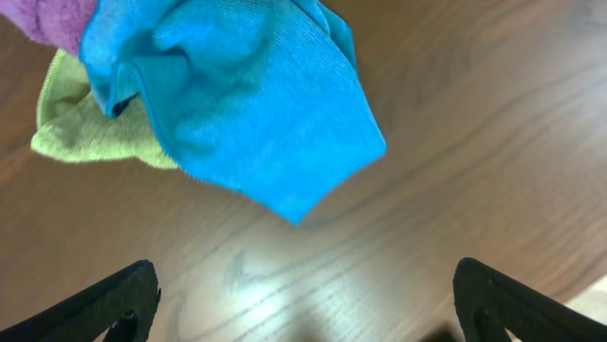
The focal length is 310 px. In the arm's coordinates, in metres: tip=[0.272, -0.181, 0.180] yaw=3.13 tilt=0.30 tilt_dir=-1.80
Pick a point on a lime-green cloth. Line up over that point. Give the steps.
Lime-green cloth: pixel (79, 137)
Spot straight below the gripper: (288, 186)
Offset right in the picture ≈ -0.150 m
Offset up in the picture ≈ 0.040 m
Picture right, in the arm's axes = (cos(yaw), sin(yaw)) = (cos(3.13), sin(3.13)) = (-1.000, 0.012)
Picture up, in the arm's axes = (-sin(yaw), cos(yaw)) = (-0.012, -1.000)
Move = offset right × picture right + offset up × picture up = -0.150 × (-1.000, 0.012) + 0.040 × (-0.012, -1.000) = (0.150, -0.042) m
Goal = tip + move = (0.272, -0.181) + (0.150, -0.042) = (0.422, -0.223) m
Distance to move = √(0.150² + (-0.042)²) = 0.156 m
Lined up before moving (within 0.02 m)? 0.156 ≥ 0.02, so no
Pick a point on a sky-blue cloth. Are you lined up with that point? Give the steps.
Sky-blue cloth: pixel (237, 66)
Spot straight below the gripper: (288, 186)
Offset right in the picture ≈ -0.036 m
Offset up in the picture ≈ 0.088 m
Picture right, in the arm's axes = (cos(yaw), sin(yaw)) = (cos(3.13), sin(3.13)) = (-1.000, 0.012)
Picture up, in the arm's axes = (-sin(yaw), cos(yaw)) = (-0.012, -1.000)
Move = offset right × picture right + offset up × picture up = -0.036 × (-1.000, 0.012) + 0.088 × (-0.012, -1.000) = (0.035, -0.088) m
Goal = tip + move = (0.272, -0.181) + (0.035, -0.088) = (0.307, -0.269) m
Distance to move = √(0.035² + (-0.088)²) = 0.095 m
Lined up (within 0.02 m)? 0.095 ≥ 0.02, so no
